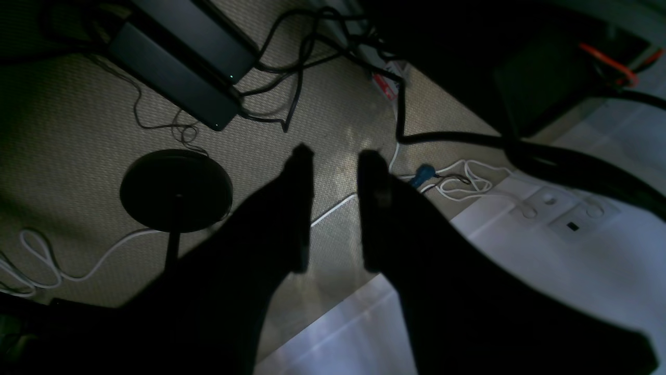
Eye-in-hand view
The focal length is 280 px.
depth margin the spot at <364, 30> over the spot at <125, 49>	106 millimetres.
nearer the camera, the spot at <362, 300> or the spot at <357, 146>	The spot at <357, 146>.
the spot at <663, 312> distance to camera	751 millimetres.
